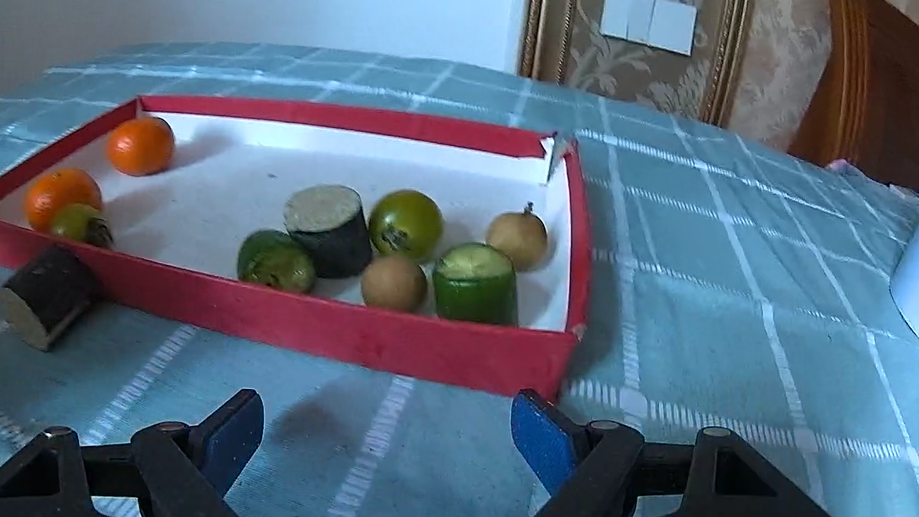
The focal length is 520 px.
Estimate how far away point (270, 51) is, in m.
0.613
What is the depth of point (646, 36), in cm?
70.3
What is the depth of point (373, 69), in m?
0.544
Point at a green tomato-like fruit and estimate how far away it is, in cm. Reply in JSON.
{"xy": [406, 219], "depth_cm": 22.5}
